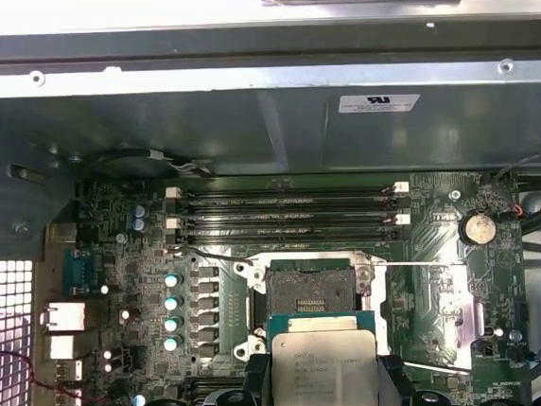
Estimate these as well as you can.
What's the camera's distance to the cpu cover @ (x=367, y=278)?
24.3 centimetres
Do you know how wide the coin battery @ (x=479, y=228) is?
2.5 centimetres
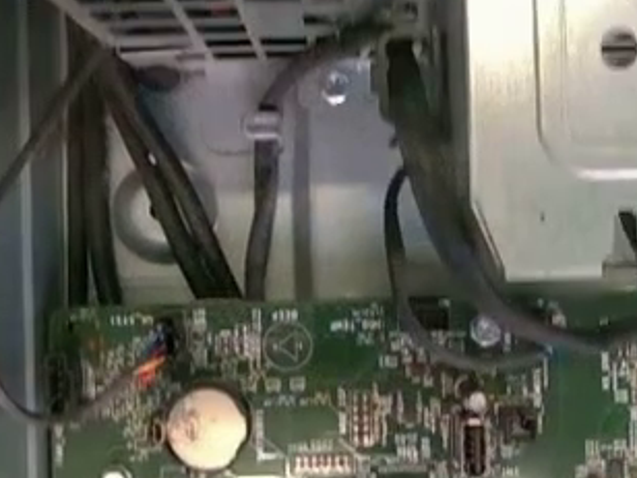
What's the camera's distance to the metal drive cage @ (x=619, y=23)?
12.9 centimetres
